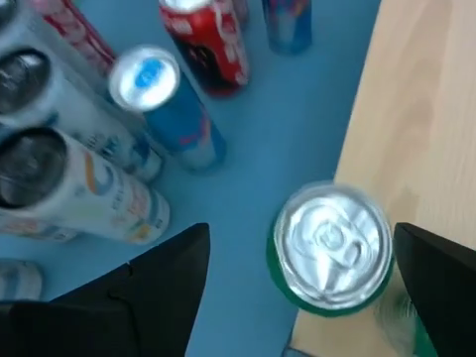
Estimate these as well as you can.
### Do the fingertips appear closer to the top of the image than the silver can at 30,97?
no

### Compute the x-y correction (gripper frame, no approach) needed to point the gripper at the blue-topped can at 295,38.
1.4 cm right / 8.2 cm up

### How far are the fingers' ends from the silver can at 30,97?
around 20.0 cm

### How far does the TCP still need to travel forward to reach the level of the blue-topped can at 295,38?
around 29.5 cm

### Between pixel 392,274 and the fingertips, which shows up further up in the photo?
the fingertips

